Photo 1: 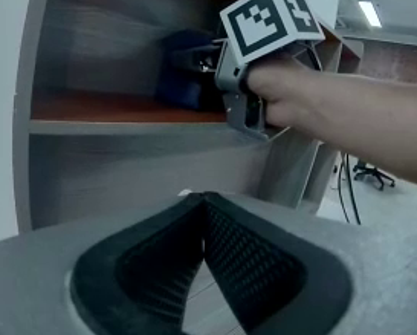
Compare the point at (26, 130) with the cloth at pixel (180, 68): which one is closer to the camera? point at (26, 130)
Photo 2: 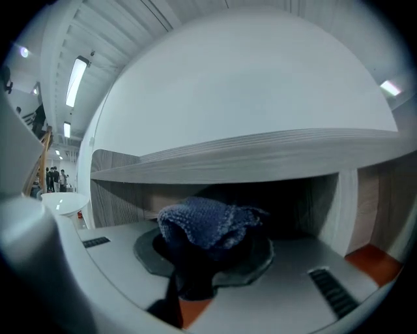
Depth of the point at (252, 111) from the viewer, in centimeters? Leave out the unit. 16.8
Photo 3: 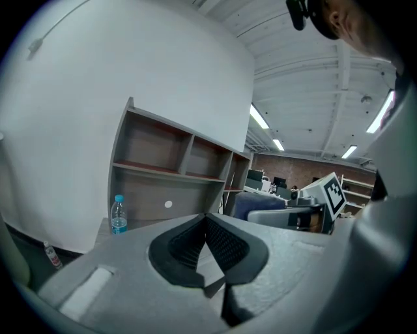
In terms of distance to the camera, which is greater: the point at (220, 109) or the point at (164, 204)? point at (220, 109)
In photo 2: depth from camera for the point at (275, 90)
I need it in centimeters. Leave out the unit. 15.3
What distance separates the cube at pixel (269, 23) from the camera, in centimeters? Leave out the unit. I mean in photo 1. 18.3
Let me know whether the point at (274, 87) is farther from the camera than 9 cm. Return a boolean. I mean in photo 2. true
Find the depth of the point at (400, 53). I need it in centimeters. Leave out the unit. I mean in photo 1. 393.8
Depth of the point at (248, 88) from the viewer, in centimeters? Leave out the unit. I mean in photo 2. 17.5
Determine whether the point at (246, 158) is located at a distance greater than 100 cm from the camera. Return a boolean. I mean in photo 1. false
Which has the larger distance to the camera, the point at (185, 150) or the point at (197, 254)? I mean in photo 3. point at (185, 150)
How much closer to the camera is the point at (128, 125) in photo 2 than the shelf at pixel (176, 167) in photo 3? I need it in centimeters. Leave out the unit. 19.9
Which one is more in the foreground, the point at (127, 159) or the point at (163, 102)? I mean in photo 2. point at (127, 159)
